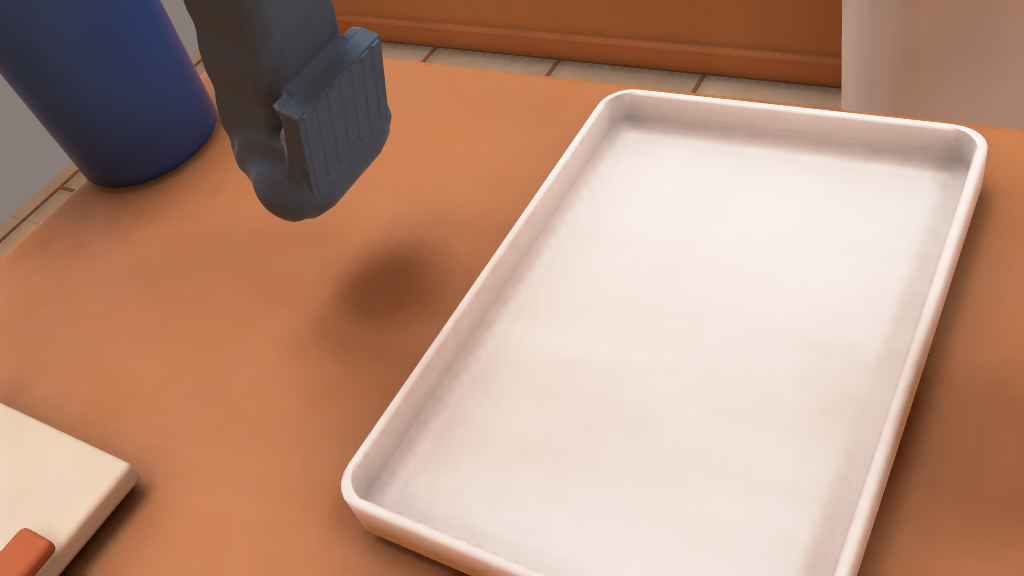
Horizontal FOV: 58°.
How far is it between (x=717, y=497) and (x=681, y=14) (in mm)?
1507

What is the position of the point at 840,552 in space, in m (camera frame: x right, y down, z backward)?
(0.067, 0.054, -0.191)

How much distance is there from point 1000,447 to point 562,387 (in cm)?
10.7

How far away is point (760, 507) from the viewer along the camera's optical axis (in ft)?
0.713

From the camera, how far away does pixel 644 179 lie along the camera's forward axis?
30.5 centimetres

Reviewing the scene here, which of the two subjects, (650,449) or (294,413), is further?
(294,413)

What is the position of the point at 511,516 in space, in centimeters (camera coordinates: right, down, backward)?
(0.0, 5.7, -23.2)

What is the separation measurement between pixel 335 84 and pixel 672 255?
0.110 meters

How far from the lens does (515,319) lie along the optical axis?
0.277 metres

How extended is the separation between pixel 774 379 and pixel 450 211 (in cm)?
13.2

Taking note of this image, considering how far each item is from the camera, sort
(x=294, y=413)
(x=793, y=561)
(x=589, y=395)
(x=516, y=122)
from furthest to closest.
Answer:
(x=516, y=122)
(x=294, y=413)
(x=589, y=395)
(x=793, y=561)

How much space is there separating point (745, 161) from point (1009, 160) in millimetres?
76

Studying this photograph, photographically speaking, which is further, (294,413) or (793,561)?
(294,413)

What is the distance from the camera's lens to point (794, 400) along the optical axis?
0.235 m

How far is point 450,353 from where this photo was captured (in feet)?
0.862

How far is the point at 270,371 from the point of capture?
0.292 meters

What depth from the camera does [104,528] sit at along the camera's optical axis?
26.5 cm

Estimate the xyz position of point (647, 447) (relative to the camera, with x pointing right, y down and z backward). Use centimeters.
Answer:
(3.4, 4.0, -23.6)

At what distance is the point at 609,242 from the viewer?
11.39 inches

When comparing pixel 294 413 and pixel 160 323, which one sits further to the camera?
pixel 160 323

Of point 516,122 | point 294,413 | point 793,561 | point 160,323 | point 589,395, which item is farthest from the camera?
point 516,122

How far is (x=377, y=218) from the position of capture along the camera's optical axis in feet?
1.085
